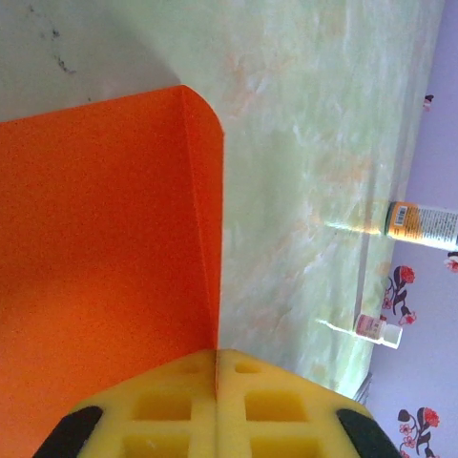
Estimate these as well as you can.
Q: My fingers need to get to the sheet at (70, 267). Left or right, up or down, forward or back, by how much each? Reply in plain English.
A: Approximately 1.7 in left, 0.4 in up and 0.8 in forward.
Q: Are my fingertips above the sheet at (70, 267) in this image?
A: No.
